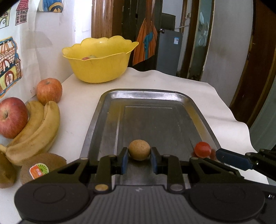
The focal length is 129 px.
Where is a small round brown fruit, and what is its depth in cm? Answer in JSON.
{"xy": [139, 149], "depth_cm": 14.3}
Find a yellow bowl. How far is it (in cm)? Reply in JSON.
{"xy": [98, 63], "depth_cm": 26.1}
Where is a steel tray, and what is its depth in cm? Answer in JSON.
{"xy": [155, 98], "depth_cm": 28.8}
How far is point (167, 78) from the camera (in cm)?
40.9
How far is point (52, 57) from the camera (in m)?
0.27
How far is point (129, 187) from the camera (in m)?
0.06
